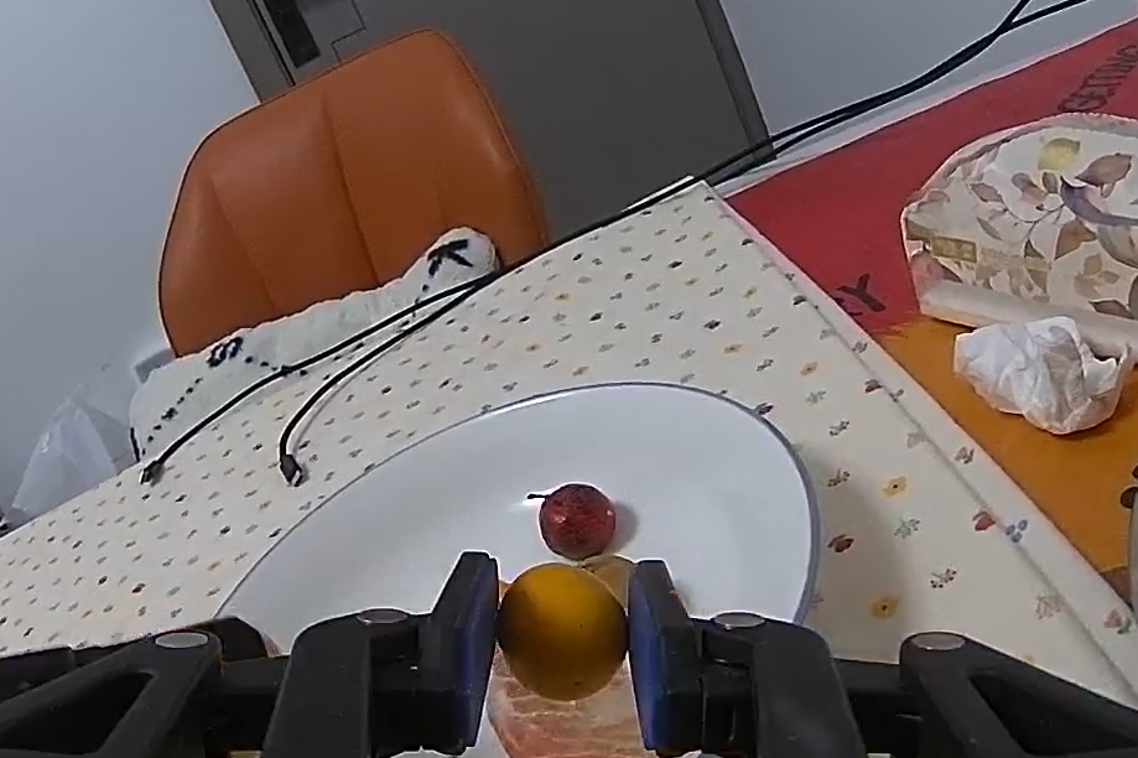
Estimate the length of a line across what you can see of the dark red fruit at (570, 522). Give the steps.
Actual size ≈ 2.5 cm
Opposite edges: (539, 522), (616, 522)
Size in the image = 616 - 539 = 77 px
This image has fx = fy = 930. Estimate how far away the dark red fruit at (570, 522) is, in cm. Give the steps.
Depth = focal length · actual size / size in the image = 930 · 2.5 / 77 = 30.2 cm
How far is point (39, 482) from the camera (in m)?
1.561
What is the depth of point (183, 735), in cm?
7.5
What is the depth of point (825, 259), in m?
0.443
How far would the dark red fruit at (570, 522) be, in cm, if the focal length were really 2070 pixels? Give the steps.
Depth = focal length · actual size / size in the image = 2070 · 2.5 / 77 = 67.2 cm
